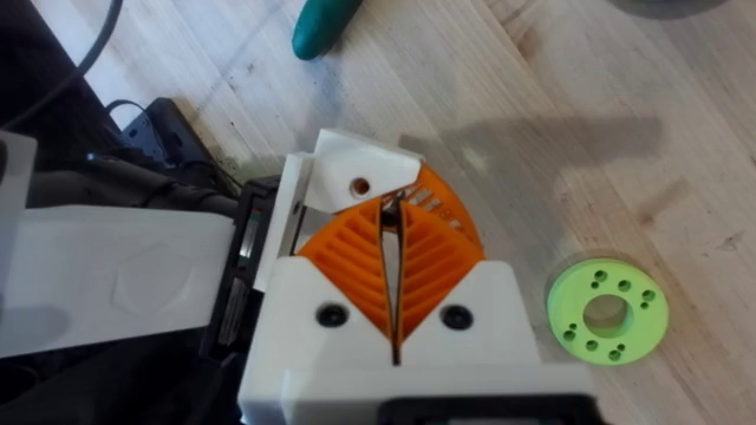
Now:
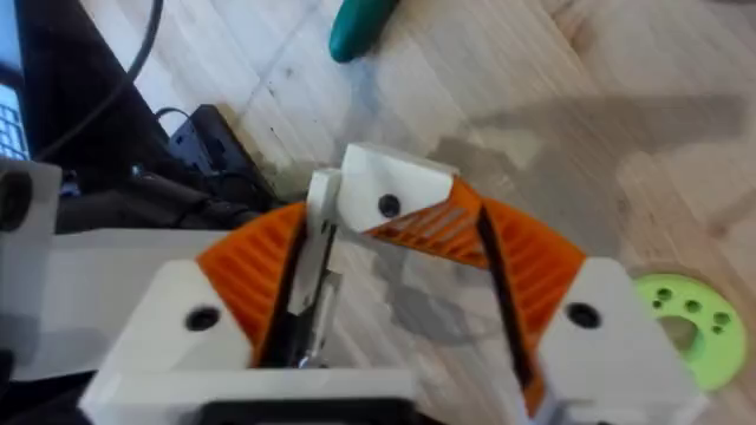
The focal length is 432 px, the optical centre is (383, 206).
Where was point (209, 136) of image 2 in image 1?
[165, 129]
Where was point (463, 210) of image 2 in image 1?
[429, 193]
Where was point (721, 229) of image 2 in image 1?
[648, 218]
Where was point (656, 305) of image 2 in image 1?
[593, 285]
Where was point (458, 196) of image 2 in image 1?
[425, 180]
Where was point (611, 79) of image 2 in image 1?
[554, 82]
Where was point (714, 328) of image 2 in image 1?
[642, 304]
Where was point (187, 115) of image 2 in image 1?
[142, 107]
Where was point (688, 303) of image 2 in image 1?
[620, 283]
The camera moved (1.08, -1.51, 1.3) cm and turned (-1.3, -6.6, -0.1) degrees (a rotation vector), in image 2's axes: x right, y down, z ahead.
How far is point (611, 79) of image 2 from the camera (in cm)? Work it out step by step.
Same point in image 1: (554, 82)
Lens distortion: small
With the camera's turn undone = (554, 82) rotated by (1.3, 6.6, 0.1) degrees = (616, 64)
Shift in y = 64 - 79 = -15 px
Pixels from centre = 64 - 206 = -142 px
Depth = (focal length * move down - pixels from centre * move ahead) / shift = (432 * (-1.51) - (-142) * 1.3) / (-15) = (-652.32 - (-184.6)) / (-15) = -467.72 / (-15) = 31.2 cm
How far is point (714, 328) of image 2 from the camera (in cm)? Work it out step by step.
Same point in image 1: (642, 304)
Lens distortion: small
With the camera's turn undone = (642, 304) rotated by (1.3, 6.6, 0.1) degrees = (713, 302)
Shift in y = 302 - 328 = -26 px
Pixels from centre = 302 - 206 = 96 px
Depth = (focal length * move down - pixels from centre * move ahead) / shift = (432 * (-1.51) - 96 * 1.3) / (-26) = (-652.32 - 124.8) / (-26) = -777.12 / (-26) = 29.9 cm
